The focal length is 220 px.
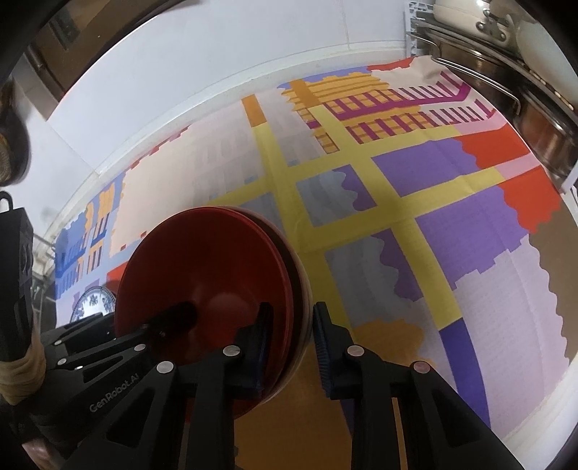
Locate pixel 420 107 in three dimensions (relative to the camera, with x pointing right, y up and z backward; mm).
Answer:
(187, 205, -237)

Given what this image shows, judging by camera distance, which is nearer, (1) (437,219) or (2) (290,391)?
(2) (290,391)

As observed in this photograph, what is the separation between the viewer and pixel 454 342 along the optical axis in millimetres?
125

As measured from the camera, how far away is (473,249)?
0.148 meters

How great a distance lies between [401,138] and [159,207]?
0.325m

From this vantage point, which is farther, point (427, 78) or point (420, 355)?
point (427, 78)

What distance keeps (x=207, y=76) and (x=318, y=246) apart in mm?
351

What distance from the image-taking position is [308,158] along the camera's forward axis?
23.3cm

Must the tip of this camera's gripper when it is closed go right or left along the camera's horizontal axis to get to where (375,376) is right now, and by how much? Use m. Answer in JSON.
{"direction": "right", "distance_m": 0.027}

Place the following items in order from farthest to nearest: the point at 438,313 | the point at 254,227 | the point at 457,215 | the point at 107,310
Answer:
the point at 107,310 → the point at 457,215 → the point at 438,313 → the point at 254,227

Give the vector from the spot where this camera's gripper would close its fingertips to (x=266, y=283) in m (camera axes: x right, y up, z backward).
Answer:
(-0.018, 0.014, -0.012)

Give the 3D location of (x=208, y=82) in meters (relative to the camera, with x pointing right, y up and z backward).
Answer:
(-0.147, 0.290, -0.287)

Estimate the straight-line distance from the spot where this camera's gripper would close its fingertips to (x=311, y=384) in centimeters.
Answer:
6.5

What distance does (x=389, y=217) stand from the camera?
0.594ft

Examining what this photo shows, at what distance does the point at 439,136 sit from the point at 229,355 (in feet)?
0.997

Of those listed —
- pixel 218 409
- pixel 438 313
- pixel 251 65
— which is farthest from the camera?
pixel 251 65

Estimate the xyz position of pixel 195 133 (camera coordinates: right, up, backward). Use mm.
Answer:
(-165, 195, -315)

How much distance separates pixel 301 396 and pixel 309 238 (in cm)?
12.9

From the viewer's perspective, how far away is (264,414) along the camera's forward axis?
0.136 meters

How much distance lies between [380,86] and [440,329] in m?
0.361

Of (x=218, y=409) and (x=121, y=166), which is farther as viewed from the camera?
(x=121, y=166)

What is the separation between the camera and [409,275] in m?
0.157

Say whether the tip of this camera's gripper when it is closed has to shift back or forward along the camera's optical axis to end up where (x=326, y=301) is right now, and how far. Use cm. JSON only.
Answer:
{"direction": "forward", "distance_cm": 3.6}

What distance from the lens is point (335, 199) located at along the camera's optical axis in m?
0.202

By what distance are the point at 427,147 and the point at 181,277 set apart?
0.926ft

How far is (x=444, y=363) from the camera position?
0.395ft

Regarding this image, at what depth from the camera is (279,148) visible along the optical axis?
0.827ft
